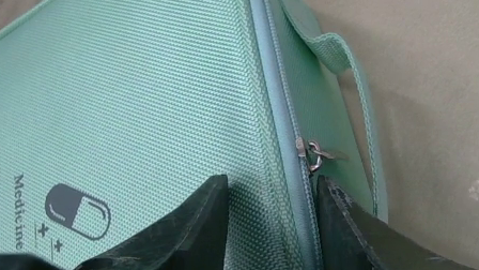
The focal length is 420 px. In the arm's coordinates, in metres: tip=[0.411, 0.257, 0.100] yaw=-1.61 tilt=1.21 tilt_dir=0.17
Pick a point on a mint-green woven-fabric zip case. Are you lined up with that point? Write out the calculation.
Mint-green woven-fabric zip case: at (176, 66)
Going straight down, the gripper lands at: (272, 185)
Error right in the image ≈ -0.034 m
Error up in the image ≈ 0.047 m
Image right, in the arm's axes = (cos(yaw), sin(yaw)) = (cos(-1.61), sin(-1.61)) = (-0.039, -0.999)
Image up, in the arm's axes = (-sin(yaw), cos(yaw)) = (0.999, -0.039)
Move = error right * image right + error up * image up = -0.034 * (-0.039, -0.999) + 0.047 * (0.999, -0.039) = (0.048, 0.032) m
Target = tip + move = (0.411, 0.257) + (0.048, 0.032) = (0.459, 0.289) m
Length of the move = sqrt(0.048^2 + 0.032^2) = 0.058 m
Lined up (within 0.02 m)? 0.058 >= 0.02, so no
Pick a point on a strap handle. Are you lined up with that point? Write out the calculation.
Strap handle: at (328, 47)
Going straight down, the gripper lands at: (272, 185)
Error right in the image ≈ 0.015 m
Error up in the image ≈ 0.061 m
Image right, in the arm's axes = (cos(yaw), sin(yaw)) = (cos(-1.61), sin(-1.61)) = (-0.039, -0.999)
Image up, in the arm's axes = (-sin(yaw), cos(yaw)) = (0.999, -0.039)
Move = error right * image right + error up * image up = 0.015 * (-0.039, -0.999) + 0.061 * (0.999, -0.039) = (0.060, -0.017) m
Target = tip + move = (0.411, 0.257) + (0.060, -0.017) = (0.471, 0.240) m
Length of the move = sqrt(0.060^2 + (-0.017)^2) = 0.062 m
Lined up (within 0.02 m)? 0.062 >= 0.02, so no
